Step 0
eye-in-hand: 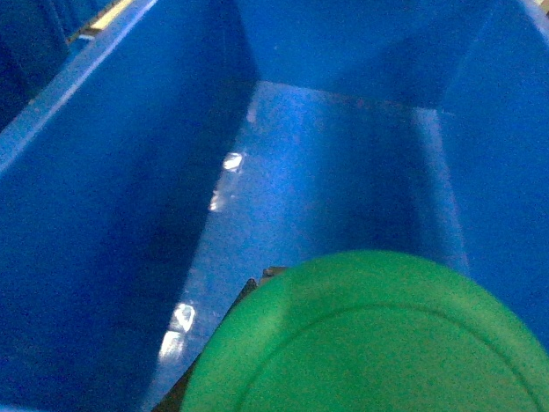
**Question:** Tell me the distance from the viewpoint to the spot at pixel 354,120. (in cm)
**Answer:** 46.7 centimetres

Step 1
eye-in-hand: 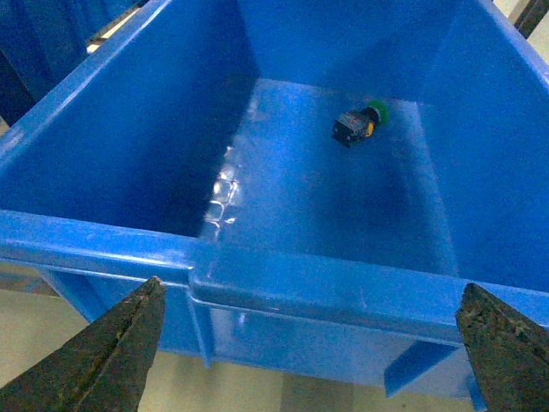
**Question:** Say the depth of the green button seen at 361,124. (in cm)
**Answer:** 45.4 centimetres

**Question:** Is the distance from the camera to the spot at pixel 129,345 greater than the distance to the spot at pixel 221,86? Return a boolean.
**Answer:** false

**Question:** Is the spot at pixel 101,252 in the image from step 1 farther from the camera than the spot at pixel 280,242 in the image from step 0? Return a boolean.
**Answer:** false

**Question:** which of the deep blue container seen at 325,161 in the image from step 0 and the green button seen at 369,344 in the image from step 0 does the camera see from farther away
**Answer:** the deep blue container

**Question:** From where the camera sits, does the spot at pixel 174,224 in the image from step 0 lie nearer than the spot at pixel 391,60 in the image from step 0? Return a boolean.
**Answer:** true

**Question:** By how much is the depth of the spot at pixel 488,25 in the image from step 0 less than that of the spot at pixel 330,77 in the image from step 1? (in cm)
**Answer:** 16.0 centimetres

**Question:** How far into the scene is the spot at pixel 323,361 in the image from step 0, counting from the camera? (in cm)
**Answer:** 6.8 centimetres

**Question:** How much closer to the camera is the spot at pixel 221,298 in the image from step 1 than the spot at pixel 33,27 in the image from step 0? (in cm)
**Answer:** 31.4 centimetres

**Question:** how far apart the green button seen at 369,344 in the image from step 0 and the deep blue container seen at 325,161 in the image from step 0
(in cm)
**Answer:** 36.3 centimetres

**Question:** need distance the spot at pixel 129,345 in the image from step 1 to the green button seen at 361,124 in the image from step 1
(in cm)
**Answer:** 42.4 centimetres

